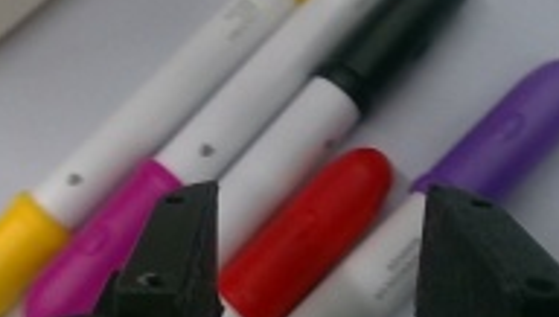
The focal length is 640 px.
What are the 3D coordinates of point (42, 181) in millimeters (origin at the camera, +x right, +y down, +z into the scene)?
(-57, 6, 151)

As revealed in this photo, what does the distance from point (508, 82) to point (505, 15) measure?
0.019 metres

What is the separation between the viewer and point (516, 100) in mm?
141

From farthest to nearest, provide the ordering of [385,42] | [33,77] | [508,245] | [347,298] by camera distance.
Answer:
[33,77]
[385,42]
[347,298]
[508,245]

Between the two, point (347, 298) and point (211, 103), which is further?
point (211, 103)

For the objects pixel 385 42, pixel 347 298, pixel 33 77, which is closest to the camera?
pixel 347 298

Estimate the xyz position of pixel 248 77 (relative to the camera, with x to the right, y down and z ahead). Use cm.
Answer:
(-0.7, -2.0, 15.4)

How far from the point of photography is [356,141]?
0.158m

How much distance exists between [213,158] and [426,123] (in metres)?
0.053

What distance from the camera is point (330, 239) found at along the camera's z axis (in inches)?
5.39

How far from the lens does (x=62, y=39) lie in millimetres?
183

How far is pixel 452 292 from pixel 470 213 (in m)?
0.011

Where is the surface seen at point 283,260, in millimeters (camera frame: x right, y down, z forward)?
(1, 22, 135)

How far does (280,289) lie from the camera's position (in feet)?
0.440

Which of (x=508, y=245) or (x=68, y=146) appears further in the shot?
(x=68, y=146)

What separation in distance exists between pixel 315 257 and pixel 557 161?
6.2 centimetres

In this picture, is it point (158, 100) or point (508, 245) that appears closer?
point (508, 245)

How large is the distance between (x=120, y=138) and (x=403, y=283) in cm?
7.4

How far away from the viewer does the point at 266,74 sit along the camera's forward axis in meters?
0.153

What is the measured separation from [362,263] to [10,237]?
8.1 centimetres

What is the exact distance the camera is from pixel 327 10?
158mm

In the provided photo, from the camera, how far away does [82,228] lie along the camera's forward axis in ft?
0.487

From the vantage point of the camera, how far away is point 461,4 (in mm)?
160
